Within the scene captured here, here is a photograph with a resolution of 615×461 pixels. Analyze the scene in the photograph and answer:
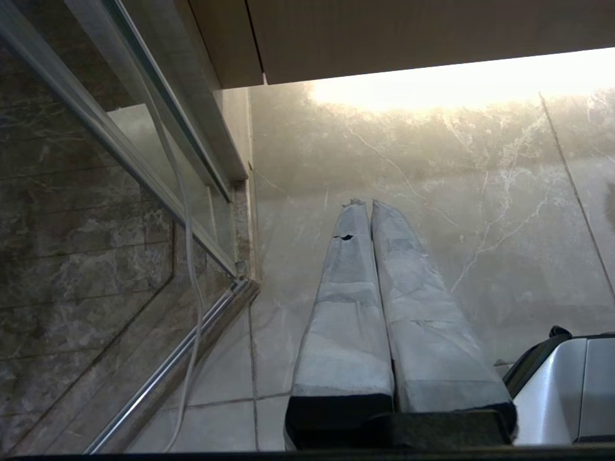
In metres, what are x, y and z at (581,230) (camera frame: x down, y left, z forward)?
(0.001, -0.463, 0.664)

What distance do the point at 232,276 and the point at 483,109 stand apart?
55.6cm

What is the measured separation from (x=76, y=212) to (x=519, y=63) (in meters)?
0.868

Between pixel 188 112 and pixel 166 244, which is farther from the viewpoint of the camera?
pixel 166 244

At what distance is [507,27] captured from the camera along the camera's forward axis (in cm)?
50.7

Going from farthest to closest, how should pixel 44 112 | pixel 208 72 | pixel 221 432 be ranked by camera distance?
pixel 44 112
pixel 221 432
pixel 208 72

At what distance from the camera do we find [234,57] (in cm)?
51.7

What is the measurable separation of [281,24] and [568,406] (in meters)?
0.499

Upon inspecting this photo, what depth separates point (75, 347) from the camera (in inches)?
24.63

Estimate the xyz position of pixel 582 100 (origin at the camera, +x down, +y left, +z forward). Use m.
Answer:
(-0.249, -0.527, 0.756)

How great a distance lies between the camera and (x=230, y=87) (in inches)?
22.24

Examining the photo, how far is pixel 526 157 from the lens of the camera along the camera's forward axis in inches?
28.43

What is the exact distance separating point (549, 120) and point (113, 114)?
0.750 meters

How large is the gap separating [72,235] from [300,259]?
1.241 feet

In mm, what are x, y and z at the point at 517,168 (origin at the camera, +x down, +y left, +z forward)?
(-111, -378, 716)

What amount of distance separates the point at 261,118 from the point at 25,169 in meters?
0.426

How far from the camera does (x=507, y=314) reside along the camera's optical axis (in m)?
0.626

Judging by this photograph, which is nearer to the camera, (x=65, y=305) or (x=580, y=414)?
(x=580, y=414)

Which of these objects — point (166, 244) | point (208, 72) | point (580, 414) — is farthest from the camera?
point (166, 244)

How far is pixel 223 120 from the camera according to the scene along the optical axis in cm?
55.0

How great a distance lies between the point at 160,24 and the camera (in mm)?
404

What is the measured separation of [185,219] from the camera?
1.369ft
